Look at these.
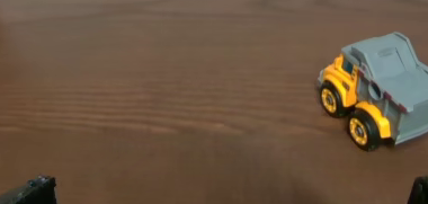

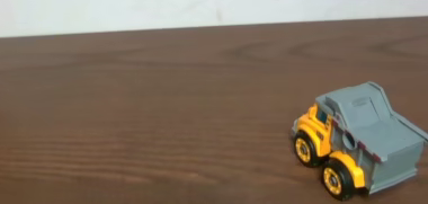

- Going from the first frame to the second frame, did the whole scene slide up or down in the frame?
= down
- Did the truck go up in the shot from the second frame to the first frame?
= yes
